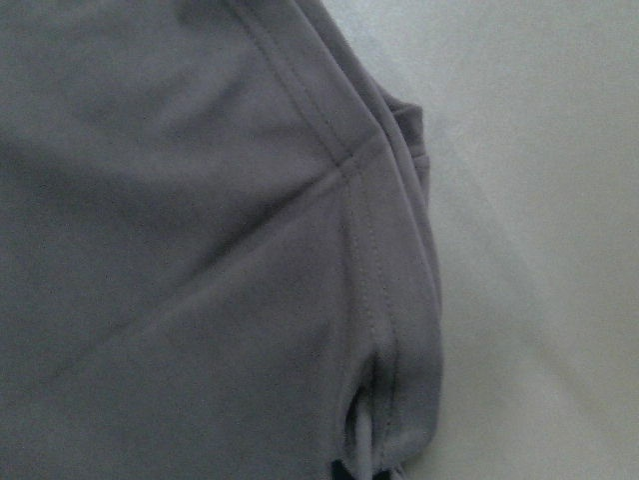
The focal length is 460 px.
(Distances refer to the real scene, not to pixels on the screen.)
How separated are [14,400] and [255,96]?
0.472ft

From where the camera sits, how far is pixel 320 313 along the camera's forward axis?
6.52 inches

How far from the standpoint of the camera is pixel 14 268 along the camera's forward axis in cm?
17.6

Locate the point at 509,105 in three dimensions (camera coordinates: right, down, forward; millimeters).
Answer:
(71, -50, 173)

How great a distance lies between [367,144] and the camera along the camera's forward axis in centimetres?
17.2

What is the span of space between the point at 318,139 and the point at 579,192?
0.098m

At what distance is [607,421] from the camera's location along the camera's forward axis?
6.26 inches

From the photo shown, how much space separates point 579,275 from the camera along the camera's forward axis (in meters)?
0.165

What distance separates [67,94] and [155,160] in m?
0.046

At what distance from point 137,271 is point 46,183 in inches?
1.99

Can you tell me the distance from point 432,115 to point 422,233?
0.045 m

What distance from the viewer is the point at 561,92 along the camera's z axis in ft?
0.565

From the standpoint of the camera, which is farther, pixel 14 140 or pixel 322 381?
pixel 14 140

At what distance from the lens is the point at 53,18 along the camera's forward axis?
18.5 cm

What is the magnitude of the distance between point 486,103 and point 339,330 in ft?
0.329

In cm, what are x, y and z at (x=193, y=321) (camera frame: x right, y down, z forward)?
(-4.6, 3.0, 16.6)

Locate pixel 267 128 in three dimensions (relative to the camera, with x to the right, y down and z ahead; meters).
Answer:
(-0.020, -0.042, 0.175)

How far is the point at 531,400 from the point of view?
161 millimetres

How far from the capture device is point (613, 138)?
0.169 meters
